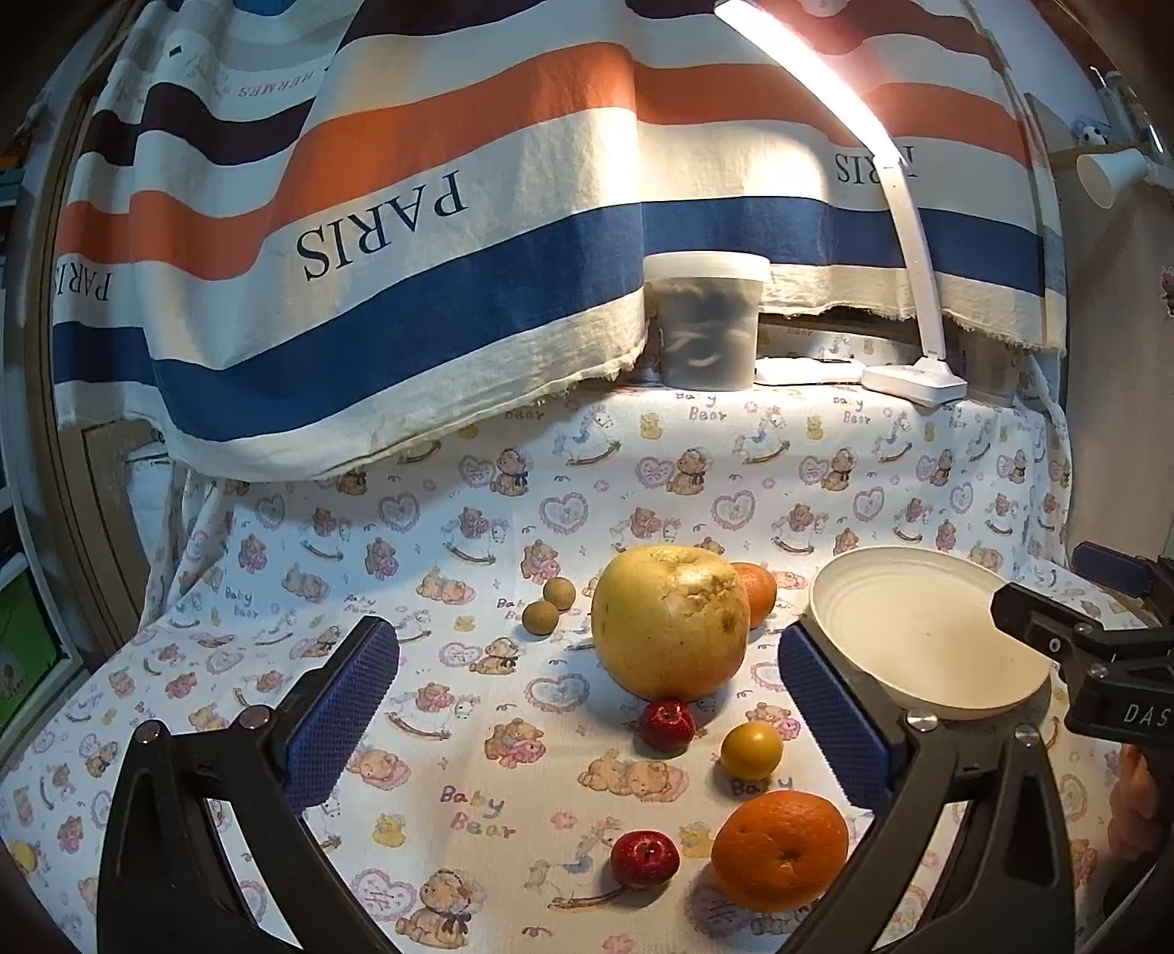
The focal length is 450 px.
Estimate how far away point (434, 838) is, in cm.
14.1
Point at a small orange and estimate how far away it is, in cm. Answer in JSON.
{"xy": [760, 584], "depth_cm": 26.9}
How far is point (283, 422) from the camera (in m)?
0.257
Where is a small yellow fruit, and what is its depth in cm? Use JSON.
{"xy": [752, 750], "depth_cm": 16.1}
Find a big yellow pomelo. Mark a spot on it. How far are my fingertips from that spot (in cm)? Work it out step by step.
Where the fingertips would meet: pixel (584, 607), depth ≈ 13.1 cm
Big yellow pomelo: pixel (670, 610), depth ≈ 20.1 cm
Ahead = object depth − fingertip depth = 20.1 − 13.1 = 7.0 cm
Right of the fingertips ≈ 4.0 cm
Down from the fingertips ≈ 2.1 cm
Total distance = √(ahead² + right² + down²) = √(7.0² + 4.0² + 2.1²) = 8.3 cm
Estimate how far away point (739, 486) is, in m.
0.334
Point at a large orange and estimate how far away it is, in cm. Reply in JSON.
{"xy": [780, 849], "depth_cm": 10.1}
